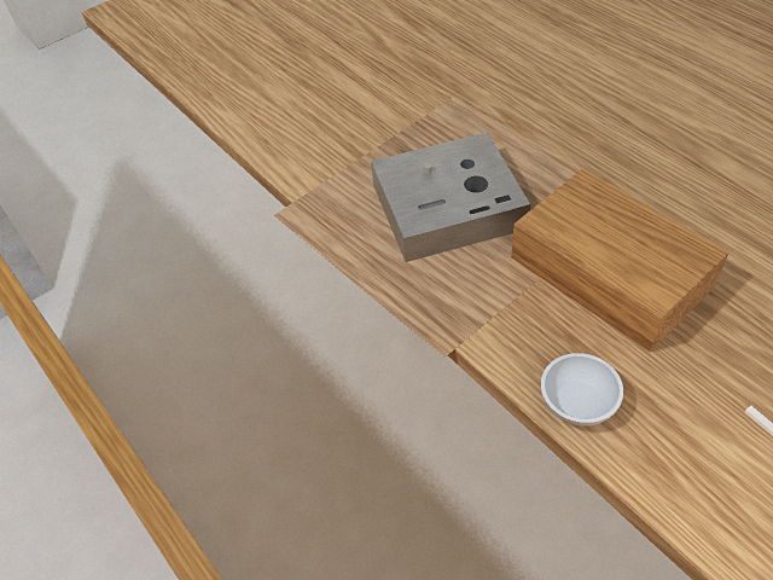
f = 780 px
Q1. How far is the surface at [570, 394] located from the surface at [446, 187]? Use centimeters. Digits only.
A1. 32

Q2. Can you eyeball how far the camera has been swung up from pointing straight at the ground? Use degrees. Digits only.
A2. 39

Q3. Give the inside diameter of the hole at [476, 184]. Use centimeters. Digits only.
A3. 3

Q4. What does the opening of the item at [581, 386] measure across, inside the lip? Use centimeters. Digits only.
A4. 8

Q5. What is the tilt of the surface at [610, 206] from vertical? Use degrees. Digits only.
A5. 90

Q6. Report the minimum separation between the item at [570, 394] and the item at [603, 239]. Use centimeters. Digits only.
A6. 6

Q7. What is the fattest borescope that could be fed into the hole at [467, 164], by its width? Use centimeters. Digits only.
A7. 2

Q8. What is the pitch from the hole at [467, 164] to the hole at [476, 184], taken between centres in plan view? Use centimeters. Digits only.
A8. 4

